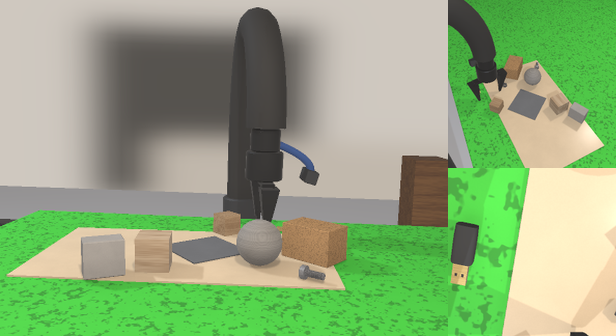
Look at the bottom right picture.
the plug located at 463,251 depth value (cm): 9
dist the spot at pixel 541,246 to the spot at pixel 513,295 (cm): 3
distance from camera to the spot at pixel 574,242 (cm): 10
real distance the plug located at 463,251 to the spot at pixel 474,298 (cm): 3
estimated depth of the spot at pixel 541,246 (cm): 10
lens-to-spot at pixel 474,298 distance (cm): 11
